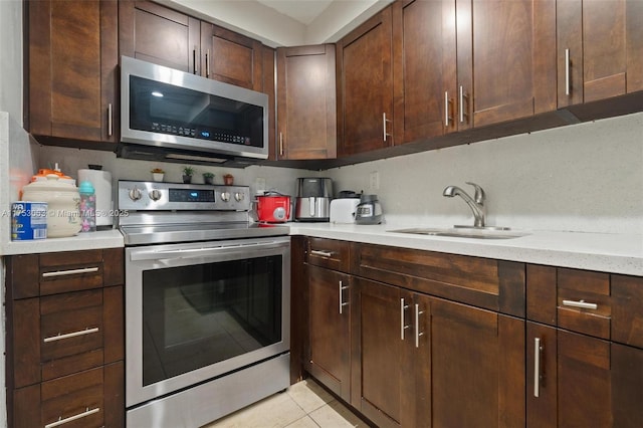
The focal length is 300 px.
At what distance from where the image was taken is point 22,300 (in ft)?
3.41

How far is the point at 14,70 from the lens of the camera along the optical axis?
1196 millimetres

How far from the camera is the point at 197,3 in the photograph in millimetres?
1709

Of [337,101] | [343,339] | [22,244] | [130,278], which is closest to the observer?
[22,244]

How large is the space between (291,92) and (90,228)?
140 cm

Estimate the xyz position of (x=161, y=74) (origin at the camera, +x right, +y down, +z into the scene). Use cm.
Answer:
(-81, -71, 152)

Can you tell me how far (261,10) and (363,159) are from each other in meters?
1.25

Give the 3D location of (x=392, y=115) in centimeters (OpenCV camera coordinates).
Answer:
(38, -54, 162)

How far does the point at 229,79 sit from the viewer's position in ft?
6.01

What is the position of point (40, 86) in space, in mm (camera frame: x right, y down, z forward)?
(-1254, -568, 1335)

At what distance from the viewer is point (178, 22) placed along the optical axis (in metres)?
1.66

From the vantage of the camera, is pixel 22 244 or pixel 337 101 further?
pixel 337 101

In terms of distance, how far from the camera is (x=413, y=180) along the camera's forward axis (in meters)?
1.87

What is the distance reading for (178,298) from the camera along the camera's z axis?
1342mm

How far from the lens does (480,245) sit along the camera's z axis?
931 mm

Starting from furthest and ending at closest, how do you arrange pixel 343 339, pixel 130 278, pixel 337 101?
1. pixel 337 101
2. pixel 343 339
3. pixel 130 278

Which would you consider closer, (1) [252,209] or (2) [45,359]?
(2) [45,359]

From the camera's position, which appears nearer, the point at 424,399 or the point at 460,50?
the point at 424,399

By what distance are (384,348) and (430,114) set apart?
42.9 inches

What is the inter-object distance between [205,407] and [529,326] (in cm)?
139

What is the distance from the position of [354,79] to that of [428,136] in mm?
675

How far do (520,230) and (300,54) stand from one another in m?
1.69

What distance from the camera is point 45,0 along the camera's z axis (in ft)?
4.39
